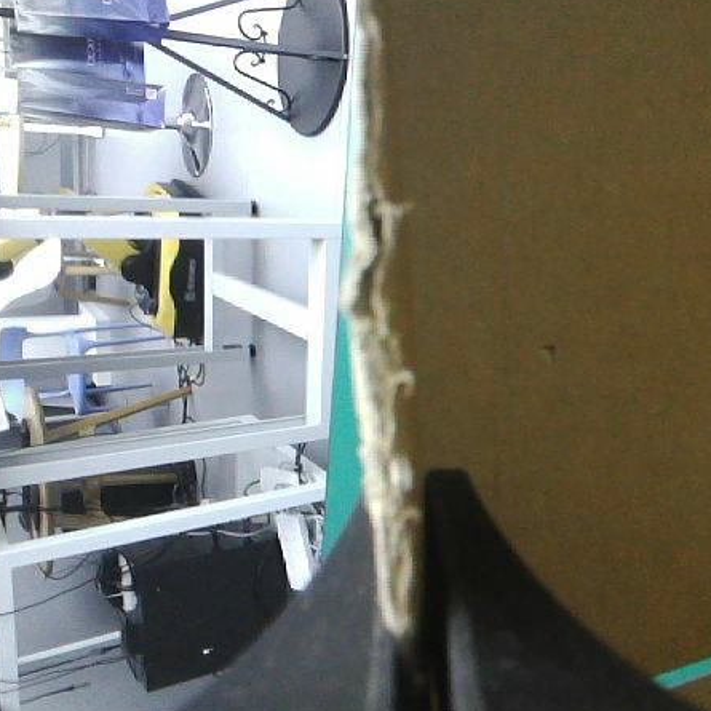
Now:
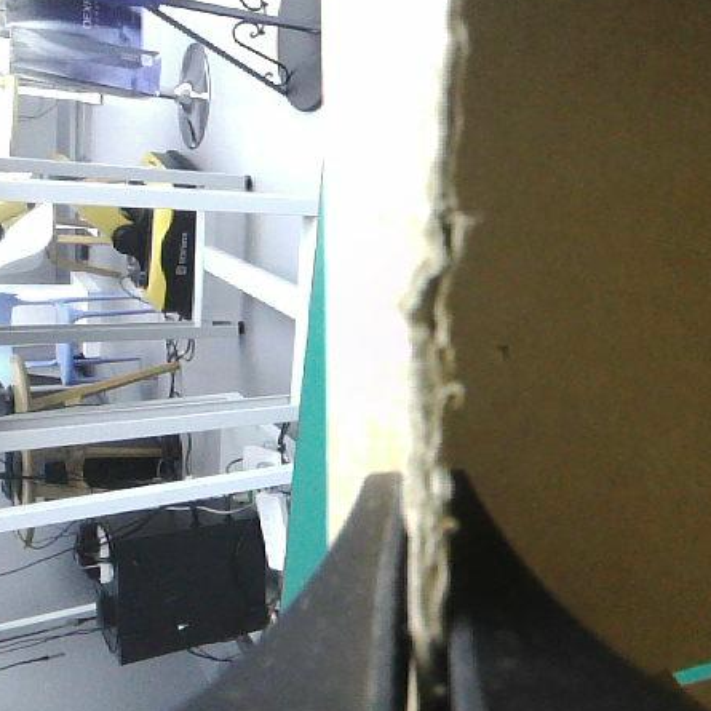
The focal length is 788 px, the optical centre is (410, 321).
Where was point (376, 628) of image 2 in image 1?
on the gripper
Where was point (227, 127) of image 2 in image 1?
[231, 154]
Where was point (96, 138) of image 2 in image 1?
[101, 171]
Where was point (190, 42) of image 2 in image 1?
[192, 73]
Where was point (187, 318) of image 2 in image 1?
[198, 343]
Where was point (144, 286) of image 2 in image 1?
[154, 314]
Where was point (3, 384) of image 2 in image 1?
[17, 417]
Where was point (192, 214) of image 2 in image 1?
[200, 242]
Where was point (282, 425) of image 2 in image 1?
[297, 446]
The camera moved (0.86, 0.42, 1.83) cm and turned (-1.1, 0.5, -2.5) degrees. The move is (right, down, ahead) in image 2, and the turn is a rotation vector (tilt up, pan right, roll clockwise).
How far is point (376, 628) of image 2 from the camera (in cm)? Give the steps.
In image 1: it moves with the camera, so can't triangulate
Depth by eye: about 7.7 cm
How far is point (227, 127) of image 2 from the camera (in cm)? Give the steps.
In image 1: (231, 154)
Lens distortion: small
Corrected for the turn = (231, 154) rotated by (1.1, -0.5, 2.5) degrees = (231, 130)
Parallax in x = 231 - 227 = 4 px, too small to triangulate
Depth by eye: about 338.6 cm
